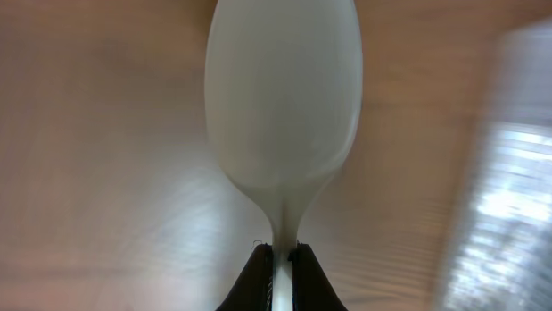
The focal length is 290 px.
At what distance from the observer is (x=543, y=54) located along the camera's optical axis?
26.7cm

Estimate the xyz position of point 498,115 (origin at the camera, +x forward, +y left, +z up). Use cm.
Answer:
(27.2, -21.2, 3.8)

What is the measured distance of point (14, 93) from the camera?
21.7 cm

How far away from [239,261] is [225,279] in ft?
0.07

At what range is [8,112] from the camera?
0.22 m

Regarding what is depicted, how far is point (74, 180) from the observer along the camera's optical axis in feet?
0.77

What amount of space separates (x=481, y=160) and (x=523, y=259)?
133 mm

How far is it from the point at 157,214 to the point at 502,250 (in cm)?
35.3

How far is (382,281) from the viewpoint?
0.958 feet

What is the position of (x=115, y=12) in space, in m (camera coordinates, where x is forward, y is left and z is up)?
(0.215, 0.120, 0.107)

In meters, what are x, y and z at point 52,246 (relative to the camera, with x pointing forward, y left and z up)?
(0.242, 0.188, -0.076)

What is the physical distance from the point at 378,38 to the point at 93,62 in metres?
0.23

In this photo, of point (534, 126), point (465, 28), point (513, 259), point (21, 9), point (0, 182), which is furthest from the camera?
point (513, 259)

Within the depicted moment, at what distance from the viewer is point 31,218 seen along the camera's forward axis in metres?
0.24

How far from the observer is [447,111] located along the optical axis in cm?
26.6

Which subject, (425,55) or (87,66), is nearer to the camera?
(87,66)

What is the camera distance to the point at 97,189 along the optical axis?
23.8cm

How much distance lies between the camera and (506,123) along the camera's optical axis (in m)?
0.28

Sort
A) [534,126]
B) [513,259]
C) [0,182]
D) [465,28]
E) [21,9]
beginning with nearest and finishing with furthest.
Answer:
[21,9], [0,182], [465,28], [534,126], [513,259]

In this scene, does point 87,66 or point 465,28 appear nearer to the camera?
point 87,66

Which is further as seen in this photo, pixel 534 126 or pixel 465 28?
pixel 534 126

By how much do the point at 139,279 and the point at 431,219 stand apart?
0.28 metres

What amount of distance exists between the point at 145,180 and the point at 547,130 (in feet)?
1.25
